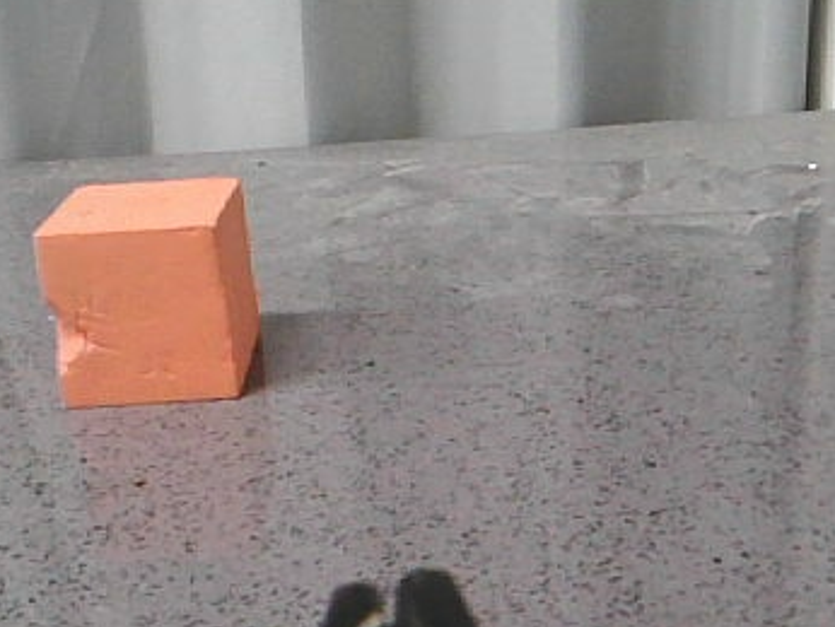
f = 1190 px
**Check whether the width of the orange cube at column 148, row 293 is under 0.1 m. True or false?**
true

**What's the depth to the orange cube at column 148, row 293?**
0.385 m

